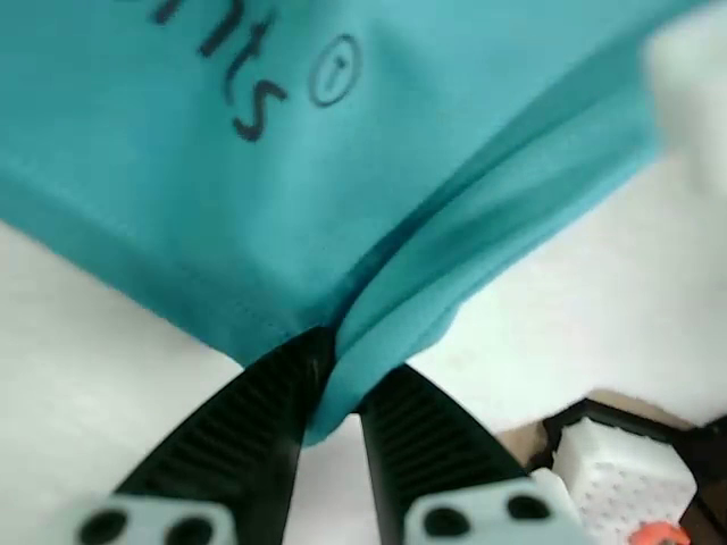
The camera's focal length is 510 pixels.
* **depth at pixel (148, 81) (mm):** 108
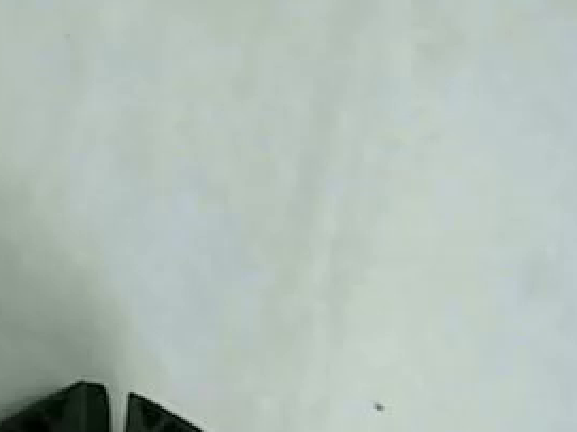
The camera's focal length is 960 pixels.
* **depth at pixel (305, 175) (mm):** 128
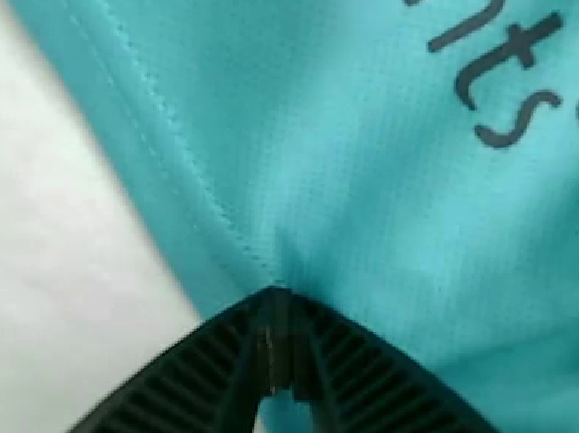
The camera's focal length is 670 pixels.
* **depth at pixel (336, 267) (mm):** 124
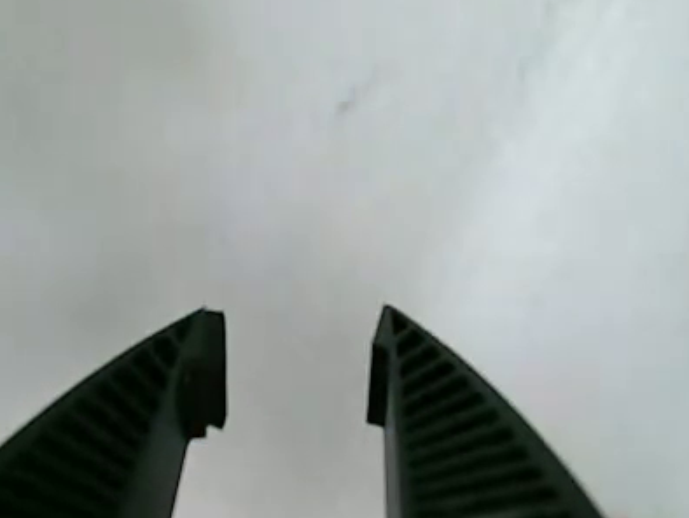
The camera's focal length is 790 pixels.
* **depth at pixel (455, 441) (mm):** 101
